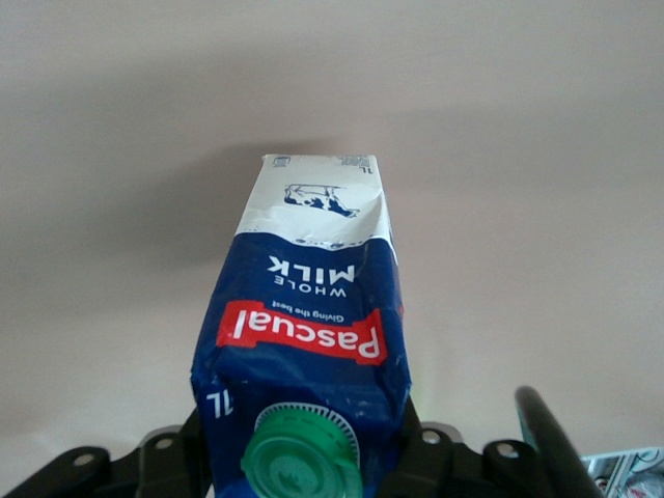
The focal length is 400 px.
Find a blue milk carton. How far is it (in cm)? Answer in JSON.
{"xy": [301, 378], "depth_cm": 11.2}
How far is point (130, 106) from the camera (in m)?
0.36
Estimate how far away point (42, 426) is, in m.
0.58
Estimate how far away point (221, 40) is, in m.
0.34
